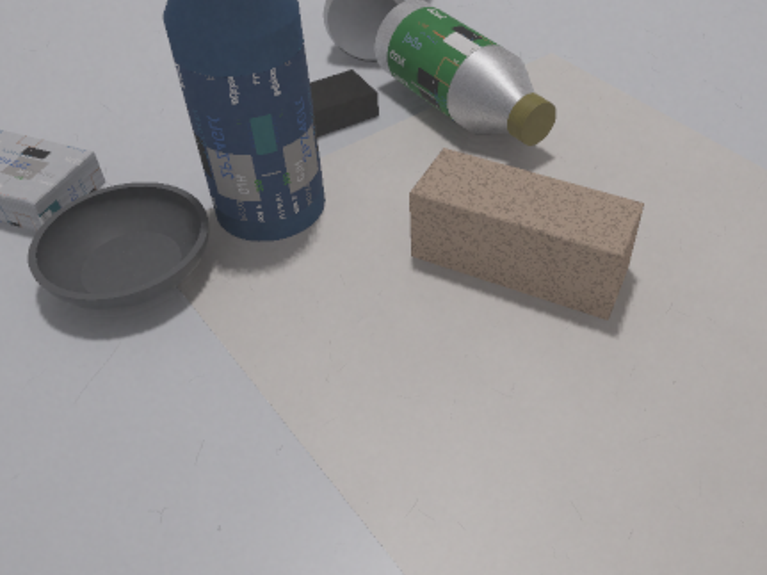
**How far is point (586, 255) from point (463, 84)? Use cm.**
About 16 cm

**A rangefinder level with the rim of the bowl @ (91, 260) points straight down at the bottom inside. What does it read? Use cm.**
About 2 cm

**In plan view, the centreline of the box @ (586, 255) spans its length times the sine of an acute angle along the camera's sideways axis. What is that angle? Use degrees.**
About 59°

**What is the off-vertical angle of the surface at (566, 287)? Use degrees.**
About 0°

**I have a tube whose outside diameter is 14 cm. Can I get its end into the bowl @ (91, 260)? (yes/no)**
No

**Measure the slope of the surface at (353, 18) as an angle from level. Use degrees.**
About 90°

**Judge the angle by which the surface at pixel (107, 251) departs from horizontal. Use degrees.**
About 1°

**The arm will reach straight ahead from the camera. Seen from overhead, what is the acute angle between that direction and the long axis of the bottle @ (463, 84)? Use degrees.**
About 32°

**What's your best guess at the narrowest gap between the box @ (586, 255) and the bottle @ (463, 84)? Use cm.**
About 6 cm

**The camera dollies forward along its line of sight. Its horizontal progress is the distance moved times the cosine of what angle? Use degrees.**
About 47°

